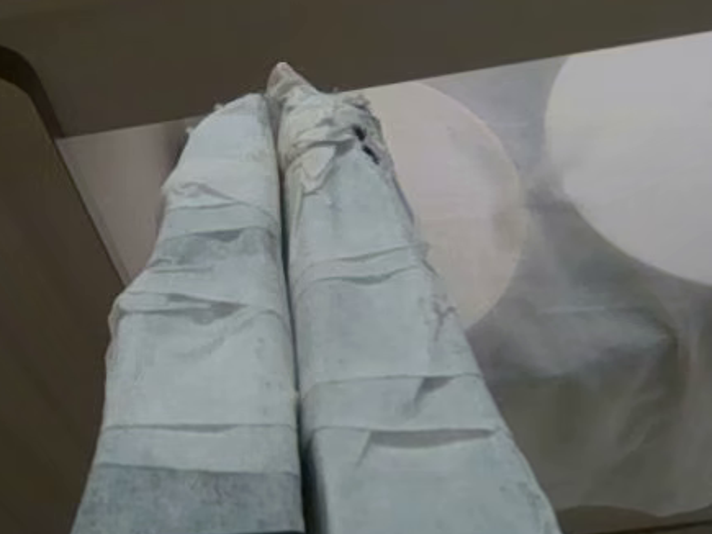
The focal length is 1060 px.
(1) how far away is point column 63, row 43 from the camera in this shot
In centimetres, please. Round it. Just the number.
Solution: 37
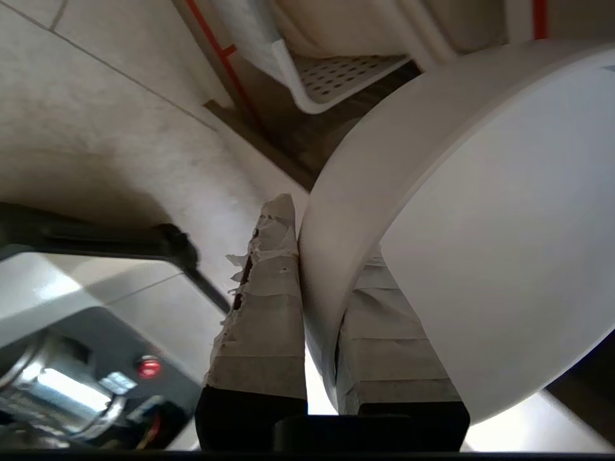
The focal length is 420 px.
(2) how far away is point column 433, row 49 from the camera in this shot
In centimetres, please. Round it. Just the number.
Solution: 31
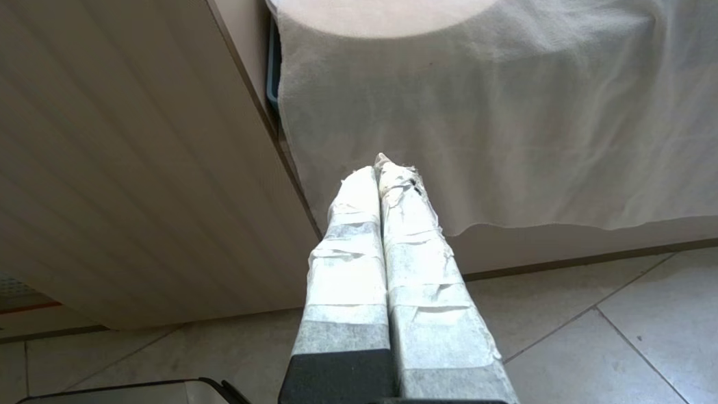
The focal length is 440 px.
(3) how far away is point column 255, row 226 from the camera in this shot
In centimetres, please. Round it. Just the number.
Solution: 50
